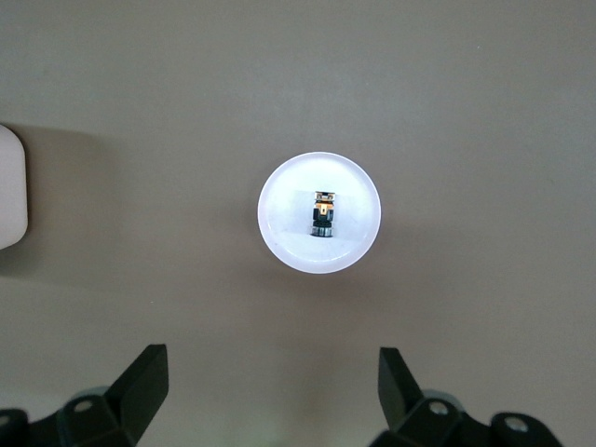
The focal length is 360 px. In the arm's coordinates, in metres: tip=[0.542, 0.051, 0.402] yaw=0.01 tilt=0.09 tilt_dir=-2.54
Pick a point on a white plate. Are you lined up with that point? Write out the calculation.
White plate: pixel (286, 200)
Spot straight below the gripper: (309, 221)
Gap right in the picture ≈ -0.035 m
Gap up in the picture ≈ 0.032 m
Picture right, in the arm's axes = (cos(yaw), sin(yaw)) = (cos(0.01), sin(0.01)) = (1.000, 0.010)
Picture up, in the arm's axes = (-sin(yaw), cos(yaw)) = (-0.010, 1.000)
Move = gap right × picture right + gap up × picture up = -0.035 × (1.000, 0.010) + 0.032 × (-0.010, 1.000) = (-0.035, 0.032) m
Target = tip + move = (0.542, 0.051) + (-0.035, 0.032) = (0.507, 0.083) m
Distance to move = √((-0.035)² + 0.032²) = 0.047 m
Lined up (within 0.02 m)? 0.047 ≥ 0.02, so no
